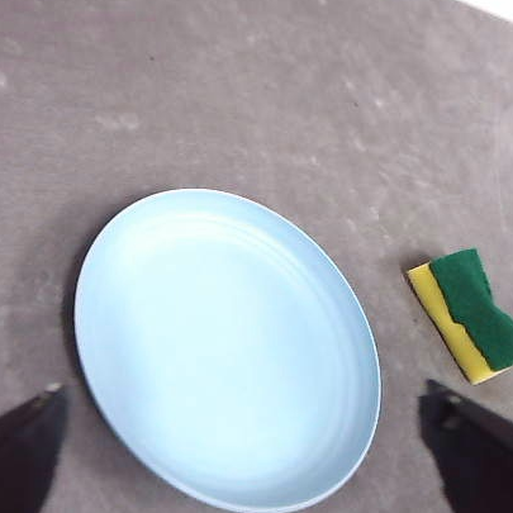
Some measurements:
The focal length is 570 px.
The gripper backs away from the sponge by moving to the left.
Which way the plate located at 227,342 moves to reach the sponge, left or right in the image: right.
